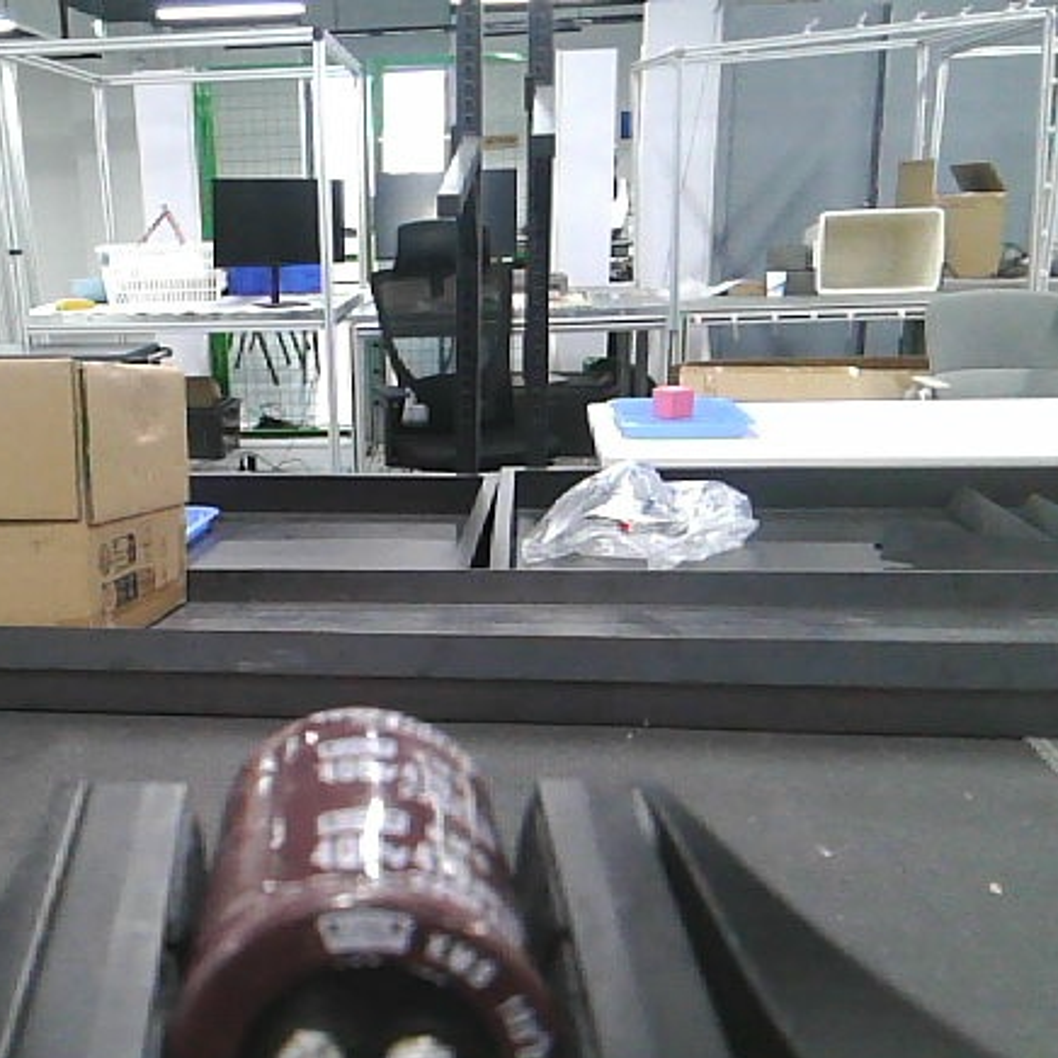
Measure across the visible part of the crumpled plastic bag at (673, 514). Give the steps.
True span ≈ 25.1 cm
Edge pixels: (544, 514), (753, 514)
Apparent span = 753 − 544 = 209 px
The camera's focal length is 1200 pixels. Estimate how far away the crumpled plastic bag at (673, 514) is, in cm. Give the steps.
Distance = focal length × true span ÷ apparent span = 1200 × 25.1 ÷ 209 = 144.1 cm
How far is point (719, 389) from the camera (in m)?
2.640
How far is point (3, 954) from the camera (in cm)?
8.7
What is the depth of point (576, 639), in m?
0.884
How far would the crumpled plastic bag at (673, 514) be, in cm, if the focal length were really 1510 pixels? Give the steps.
Distance = focal length × true span ÷ apparent span = 1510 × 25.1 ÷ 209 = 181.3 cm
